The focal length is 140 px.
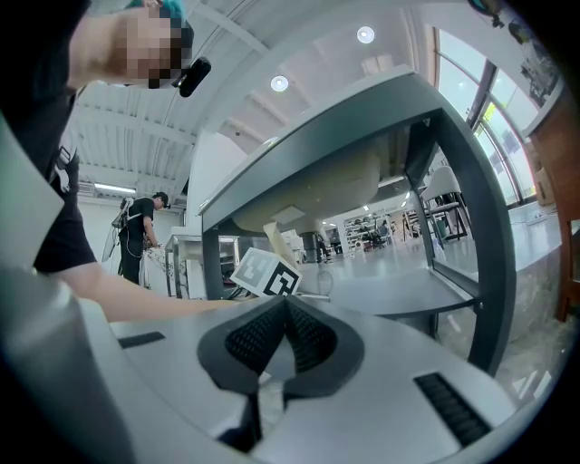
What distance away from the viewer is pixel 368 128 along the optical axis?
0.130 meters

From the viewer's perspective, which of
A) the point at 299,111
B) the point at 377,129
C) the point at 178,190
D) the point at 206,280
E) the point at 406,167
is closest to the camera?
the point at 377,129

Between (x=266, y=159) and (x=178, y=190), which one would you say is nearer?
(x=266, y=159)

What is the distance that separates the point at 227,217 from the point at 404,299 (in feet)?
1.455

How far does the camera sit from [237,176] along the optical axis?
0.293 meters

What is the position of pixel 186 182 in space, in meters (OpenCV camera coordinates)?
(-2.587, -1.206, 2.873)

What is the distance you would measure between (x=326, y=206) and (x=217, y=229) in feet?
1.297

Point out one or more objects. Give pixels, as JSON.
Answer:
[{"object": "person", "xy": [141, 231]}, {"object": "leg", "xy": [472, 208]}]

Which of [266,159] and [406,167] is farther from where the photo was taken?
[406,167]

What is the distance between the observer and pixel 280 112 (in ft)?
15.056

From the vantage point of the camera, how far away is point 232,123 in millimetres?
4662

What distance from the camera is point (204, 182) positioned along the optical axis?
1.519 meters

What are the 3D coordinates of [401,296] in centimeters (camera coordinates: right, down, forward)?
(23.4, 13.9, 22.1)

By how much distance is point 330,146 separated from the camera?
0.163 meters

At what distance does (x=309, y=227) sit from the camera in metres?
0.365

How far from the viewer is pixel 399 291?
0.252 meters

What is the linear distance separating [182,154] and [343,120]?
340.3cm

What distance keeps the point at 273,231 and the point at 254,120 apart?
6596mm
